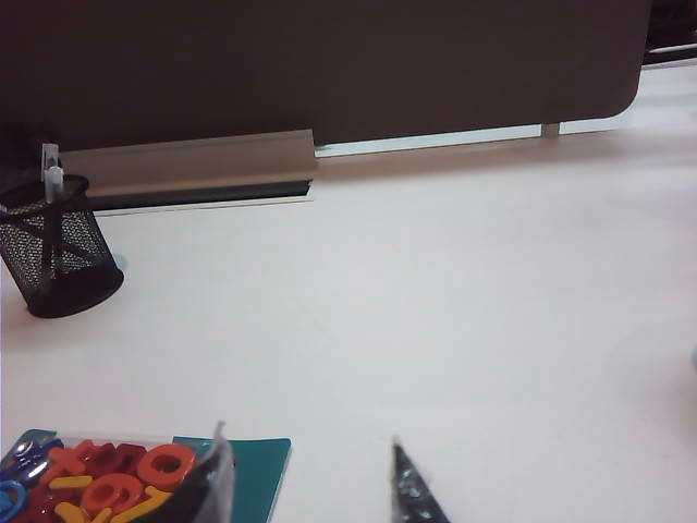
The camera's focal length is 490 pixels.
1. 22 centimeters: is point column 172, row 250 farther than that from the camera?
yes
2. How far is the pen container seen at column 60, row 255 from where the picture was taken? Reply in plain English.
Around 41.9 centimeters.
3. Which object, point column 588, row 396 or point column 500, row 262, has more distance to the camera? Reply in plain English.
It would be point column 500, row 262.
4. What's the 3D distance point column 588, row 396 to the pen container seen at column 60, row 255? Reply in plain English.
Roughly 41.3 centimeters.
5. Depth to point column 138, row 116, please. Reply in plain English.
That's 70.0 centimeters.
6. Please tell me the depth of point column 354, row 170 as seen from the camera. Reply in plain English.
Depth: 65.9 centimeters.
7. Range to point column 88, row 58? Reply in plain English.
Depth: 66.3 centimeters.
